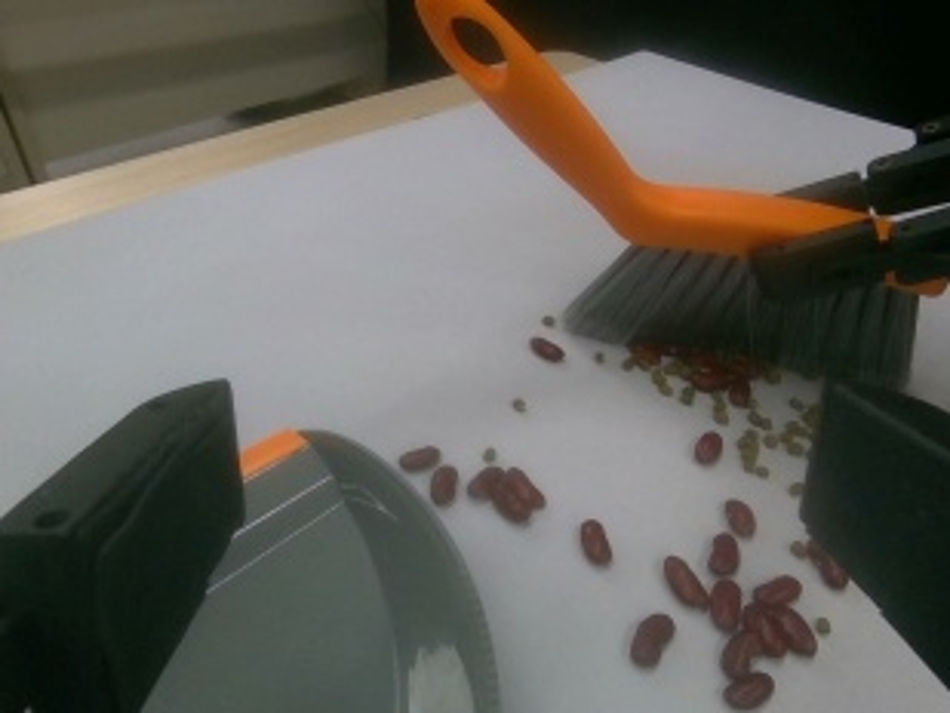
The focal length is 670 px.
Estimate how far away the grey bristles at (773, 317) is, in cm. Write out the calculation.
Real size: about 13.5 cm
Edge pixels: (590, 287), (911, 340)
Size in the image = sqrt((911 - 590)^2 + (340 - 287)^2) = 325 px
Distance from the camera = focal length * real size / size in the image = 670 * 13.5 / 325 = 27.8 cm
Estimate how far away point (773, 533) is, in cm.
22.1
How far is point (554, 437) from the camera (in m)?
0.249
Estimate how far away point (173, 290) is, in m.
0.308
